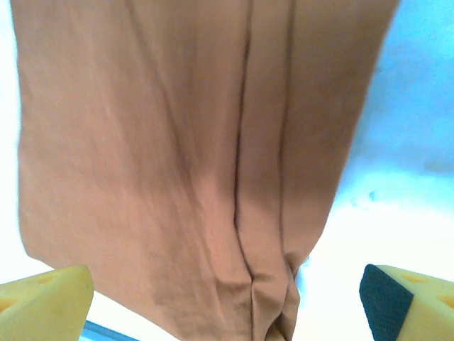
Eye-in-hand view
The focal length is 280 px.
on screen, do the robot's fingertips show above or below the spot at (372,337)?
above
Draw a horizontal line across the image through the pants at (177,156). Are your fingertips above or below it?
below
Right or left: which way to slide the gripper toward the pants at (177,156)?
left
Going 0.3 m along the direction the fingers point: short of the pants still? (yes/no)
no
